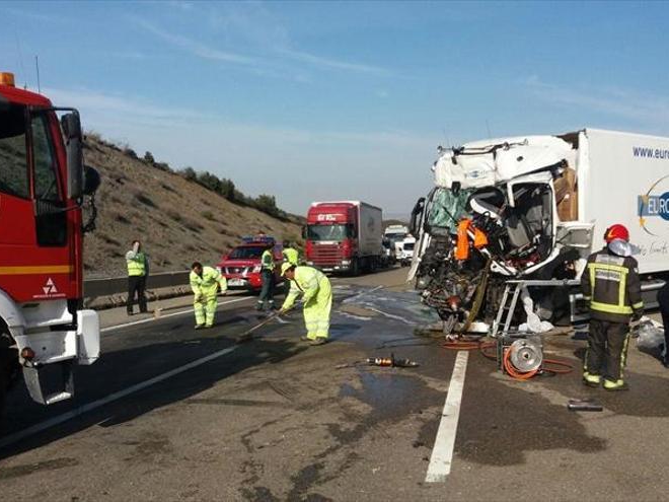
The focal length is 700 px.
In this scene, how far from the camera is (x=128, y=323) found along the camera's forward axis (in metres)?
15.0

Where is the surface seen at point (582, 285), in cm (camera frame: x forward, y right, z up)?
(787, 284, -39)

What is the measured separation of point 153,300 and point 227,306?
3339mm

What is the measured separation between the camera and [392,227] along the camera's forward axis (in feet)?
178

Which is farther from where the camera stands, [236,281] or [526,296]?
[236,281]

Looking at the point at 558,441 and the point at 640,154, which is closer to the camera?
the point at 558,441

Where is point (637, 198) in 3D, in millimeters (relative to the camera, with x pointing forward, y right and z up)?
(11822, 5221, 910)

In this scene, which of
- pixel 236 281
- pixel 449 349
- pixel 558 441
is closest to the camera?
pixel 558 441

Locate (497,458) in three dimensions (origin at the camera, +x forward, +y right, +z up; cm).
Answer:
(527, 124, -158)

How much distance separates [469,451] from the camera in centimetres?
544

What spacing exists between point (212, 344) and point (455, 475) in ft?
22.9

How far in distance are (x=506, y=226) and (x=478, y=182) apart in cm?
93

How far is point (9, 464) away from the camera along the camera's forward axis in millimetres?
5393

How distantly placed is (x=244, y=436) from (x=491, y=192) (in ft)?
22.0

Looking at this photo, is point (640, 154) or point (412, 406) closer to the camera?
point (412, 406)

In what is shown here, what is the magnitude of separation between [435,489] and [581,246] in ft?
23.6

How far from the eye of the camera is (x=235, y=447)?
18.6 ft

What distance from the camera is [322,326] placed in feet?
36.2

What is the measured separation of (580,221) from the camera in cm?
1079

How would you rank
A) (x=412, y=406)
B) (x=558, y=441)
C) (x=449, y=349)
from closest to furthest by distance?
(x=558, y=441) < (x=412, y=406) < (x=449, y=349)

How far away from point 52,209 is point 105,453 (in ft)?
6.49

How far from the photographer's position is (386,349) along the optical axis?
34.1 feet

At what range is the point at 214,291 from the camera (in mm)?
13423
